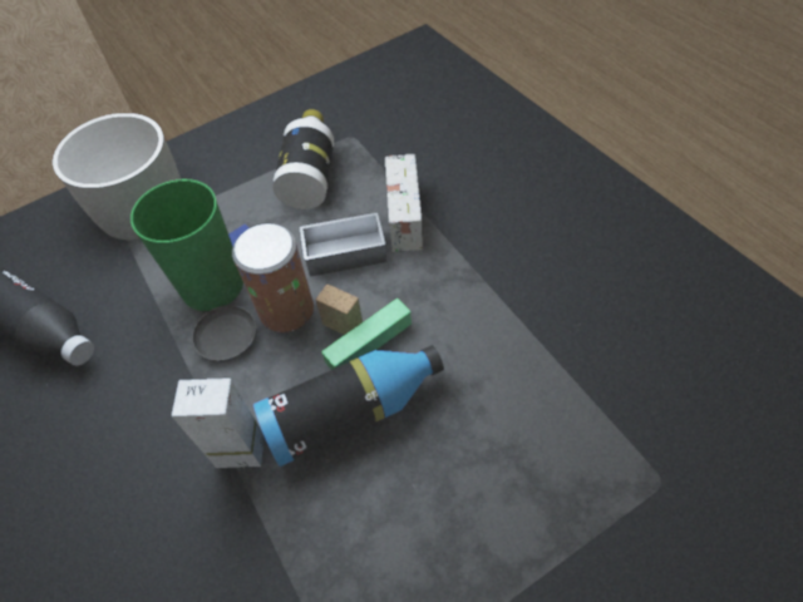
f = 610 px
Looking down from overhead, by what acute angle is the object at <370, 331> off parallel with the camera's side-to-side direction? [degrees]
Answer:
40
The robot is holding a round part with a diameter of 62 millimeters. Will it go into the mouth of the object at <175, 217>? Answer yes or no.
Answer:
Yes.
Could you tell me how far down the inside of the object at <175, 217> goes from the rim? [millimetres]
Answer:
133
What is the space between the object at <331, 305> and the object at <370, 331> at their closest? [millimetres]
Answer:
5
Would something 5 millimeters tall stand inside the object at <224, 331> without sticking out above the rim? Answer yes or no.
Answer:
Yes.
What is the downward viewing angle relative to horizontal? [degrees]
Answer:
55
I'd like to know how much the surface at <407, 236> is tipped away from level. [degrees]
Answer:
90
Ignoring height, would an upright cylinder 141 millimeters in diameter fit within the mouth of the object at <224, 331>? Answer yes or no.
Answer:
No.
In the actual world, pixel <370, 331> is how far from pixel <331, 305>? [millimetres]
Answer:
52
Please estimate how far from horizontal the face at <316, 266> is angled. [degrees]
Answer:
90
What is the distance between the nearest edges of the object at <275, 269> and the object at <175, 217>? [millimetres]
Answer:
30
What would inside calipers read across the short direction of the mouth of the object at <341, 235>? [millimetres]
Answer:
48
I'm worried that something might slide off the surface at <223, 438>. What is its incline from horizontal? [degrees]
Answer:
90
